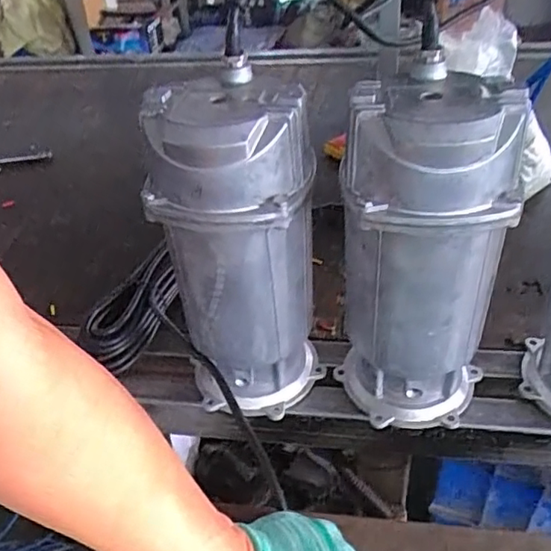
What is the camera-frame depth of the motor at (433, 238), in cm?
48.3
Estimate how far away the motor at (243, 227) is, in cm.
50.3
